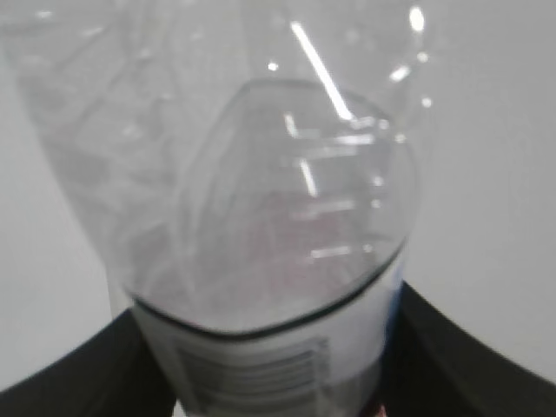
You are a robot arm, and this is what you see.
**Question:** From this vantage point, how far off is point [16, 321]? Roughly is fine.
**Answer:** 32cm from the camera.

**Question:** How far off is point [25, 177] from point [16, 321]? Roughly is fine.
**Answer:** 11cm or so.

**Question:** How far into the scene is point [17, 315], counting from the camera? Roughly is fine.
**Answer:** Roughly 32cm from the viewpoint.

**Question:** Camera distance of point [4, 245]? Roughly is fine.
**Answer:** I'd estimate 31cm.

